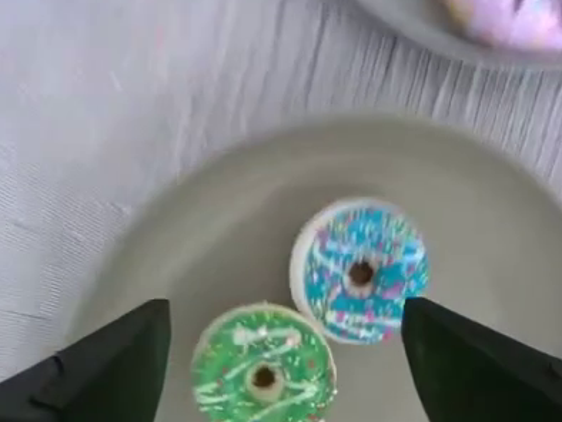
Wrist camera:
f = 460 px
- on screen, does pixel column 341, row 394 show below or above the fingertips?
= below
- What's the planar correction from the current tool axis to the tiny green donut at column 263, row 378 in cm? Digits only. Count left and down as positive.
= [0.5, 4.4]
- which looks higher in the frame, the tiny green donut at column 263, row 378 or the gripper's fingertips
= the gripper's fingertips
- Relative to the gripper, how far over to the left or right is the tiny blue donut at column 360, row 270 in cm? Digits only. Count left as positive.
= -2.8
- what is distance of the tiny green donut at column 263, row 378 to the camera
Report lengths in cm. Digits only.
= 15.9
